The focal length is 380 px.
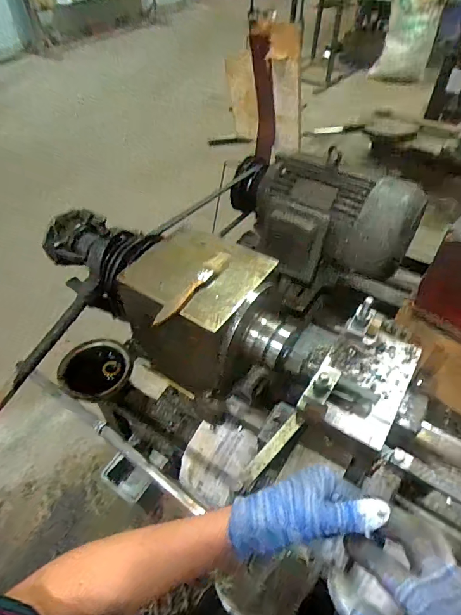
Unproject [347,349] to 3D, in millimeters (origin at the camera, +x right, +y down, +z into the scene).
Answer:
(169, 60, 558)

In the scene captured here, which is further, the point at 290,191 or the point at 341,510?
the point at 290,191

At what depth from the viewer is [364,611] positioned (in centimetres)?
27.8

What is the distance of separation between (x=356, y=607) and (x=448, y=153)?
4.077ft

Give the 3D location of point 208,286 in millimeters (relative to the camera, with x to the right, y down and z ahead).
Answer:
(-29, -28, 516)

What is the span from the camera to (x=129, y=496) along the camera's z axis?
690 mm

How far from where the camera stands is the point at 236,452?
64.7 centimetres

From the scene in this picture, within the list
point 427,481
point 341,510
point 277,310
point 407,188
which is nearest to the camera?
point 341,510

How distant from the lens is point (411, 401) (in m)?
0.568

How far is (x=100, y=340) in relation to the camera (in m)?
0.774

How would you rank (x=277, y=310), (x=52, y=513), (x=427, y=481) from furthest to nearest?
(x=52, y=513)
(x=277, y=310)
(x=427, y=481)

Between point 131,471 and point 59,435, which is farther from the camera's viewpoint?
point 59,435

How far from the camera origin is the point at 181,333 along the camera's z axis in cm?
54.5

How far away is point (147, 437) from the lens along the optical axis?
71.7cm

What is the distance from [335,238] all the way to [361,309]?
0.229 metres

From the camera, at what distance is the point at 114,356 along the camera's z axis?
0.786 m

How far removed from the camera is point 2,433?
52.32 inches

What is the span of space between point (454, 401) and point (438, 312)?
187 millimetres

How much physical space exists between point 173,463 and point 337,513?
1.524ft

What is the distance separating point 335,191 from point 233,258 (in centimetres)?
32.0

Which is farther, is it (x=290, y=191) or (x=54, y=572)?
(x=290, y=191)

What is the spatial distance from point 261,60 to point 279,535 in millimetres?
913

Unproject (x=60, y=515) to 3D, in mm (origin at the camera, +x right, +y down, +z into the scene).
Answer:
(-569, 694, 1288)
